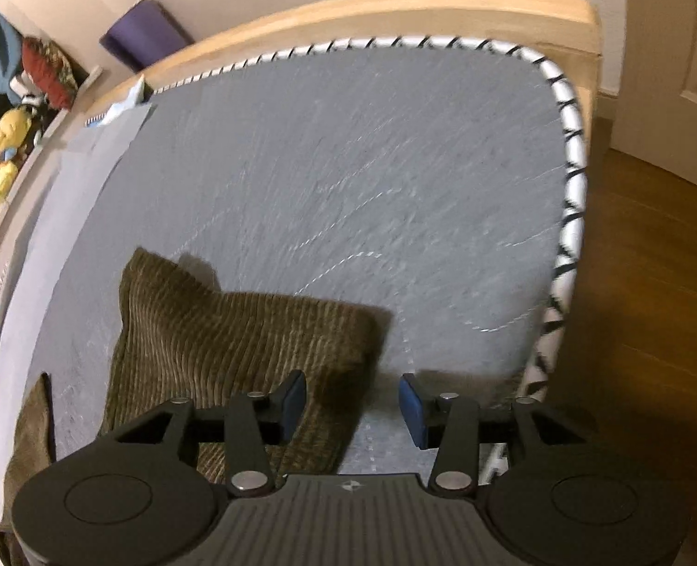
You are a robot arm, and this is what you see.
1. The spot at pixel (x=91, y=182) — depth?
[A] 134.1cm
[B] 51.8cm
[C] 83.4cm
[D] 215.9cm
B
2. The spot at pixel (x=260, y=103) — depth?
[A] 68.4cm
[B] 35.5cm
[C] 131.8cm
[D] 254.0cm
B
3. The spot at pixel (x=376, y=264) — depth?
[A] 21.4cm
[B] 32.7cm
A
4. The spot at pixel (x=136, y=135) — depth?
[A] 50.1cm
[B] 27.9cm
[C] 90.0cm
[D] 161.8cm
A
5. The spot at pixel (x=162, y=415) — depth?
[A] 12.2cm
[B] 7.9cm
B
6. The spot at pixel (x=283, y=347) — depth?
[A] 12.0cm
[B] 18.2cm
B
